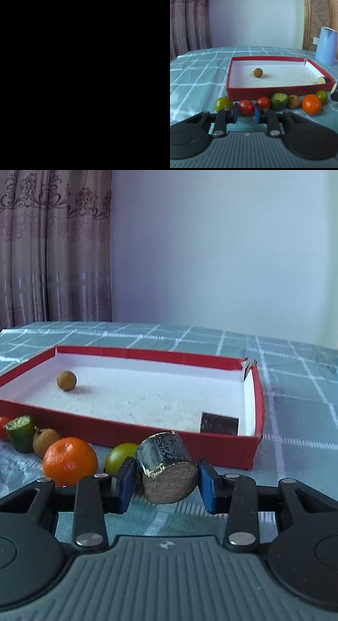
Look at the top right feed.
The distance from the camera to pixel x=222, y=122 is 0.07 meters.
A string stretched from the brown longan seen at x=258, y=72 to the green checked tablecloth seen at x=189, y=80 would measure 0.22 meters.
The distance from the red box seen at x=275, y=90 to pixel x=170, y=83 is 0.32 meters.
